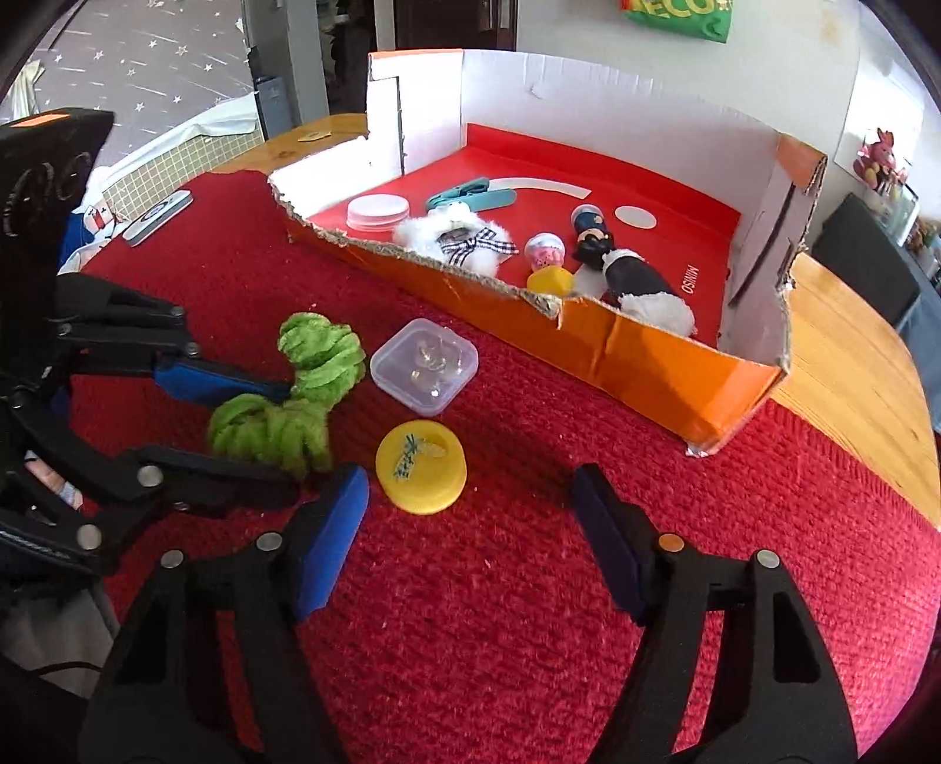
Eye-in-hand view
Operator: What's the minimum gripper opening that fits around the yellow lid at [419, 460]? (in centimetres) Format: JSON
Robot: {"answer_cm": 2.4}
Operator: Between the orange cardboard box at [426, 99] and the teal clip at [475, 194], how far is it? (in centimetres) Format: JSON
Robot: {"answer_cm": 10.5}
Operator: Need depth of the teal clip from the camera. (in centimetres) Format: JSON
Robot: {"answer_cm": 18.0}
